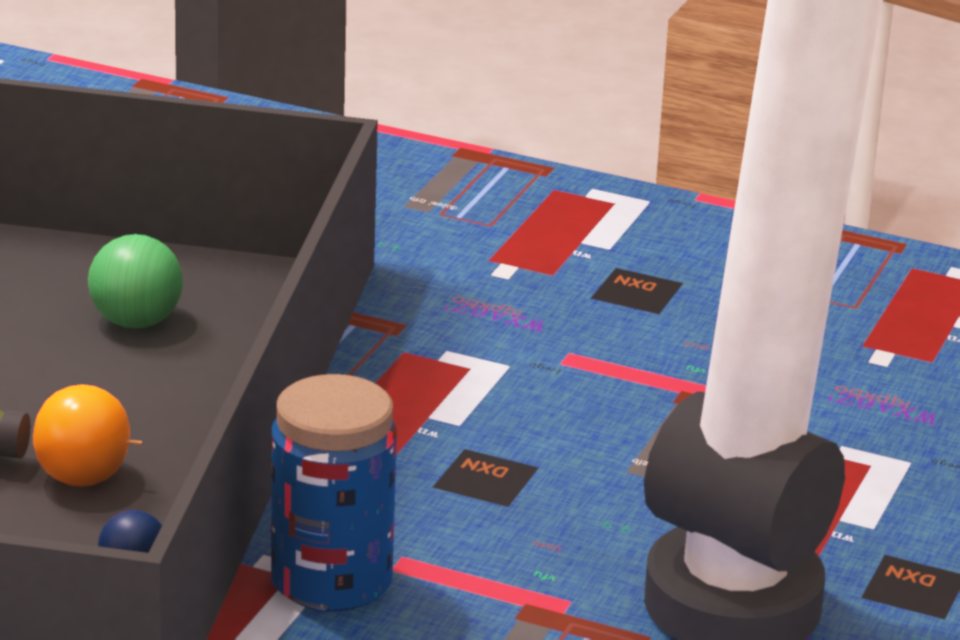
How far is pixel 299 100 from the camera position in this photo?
128.32 inches

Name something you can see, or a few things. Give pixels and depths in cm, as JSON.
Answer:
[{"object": "jar", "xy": [333, 492], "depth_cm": 175.5}]

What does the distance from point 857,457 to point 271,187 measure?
0.491 metres

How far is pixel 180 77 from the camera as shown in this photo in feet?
10.061

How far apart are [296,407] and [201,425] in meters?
0.238

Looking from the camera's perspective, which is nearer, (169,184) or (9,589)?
(9,589)

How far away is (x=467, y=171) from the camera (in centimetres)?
235.2

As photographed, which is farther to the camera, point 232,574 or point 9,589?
point 232,574

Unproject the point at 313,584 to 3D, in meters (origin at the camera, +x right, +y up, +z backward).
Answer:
(-0.101, -0.161, -1.788)

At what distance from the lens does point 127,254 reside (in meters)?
2.063

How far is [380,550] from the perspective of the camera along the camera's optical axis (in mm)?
1793

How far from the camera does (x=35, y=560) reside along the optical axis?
64.60 inches

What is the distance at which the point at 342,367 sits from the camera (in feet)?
6.784

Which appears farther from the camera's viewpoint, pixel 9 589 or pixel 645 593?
pixel 645 593

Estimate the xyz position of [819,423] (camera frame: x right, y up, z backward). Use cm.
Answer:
(23.4, -7.1, -202.6)

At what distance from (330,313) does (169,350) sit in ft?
0.393

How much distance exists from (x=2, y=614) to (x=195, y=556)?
0.120 meters

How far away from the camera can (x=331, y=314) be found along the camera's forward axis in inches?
80.89
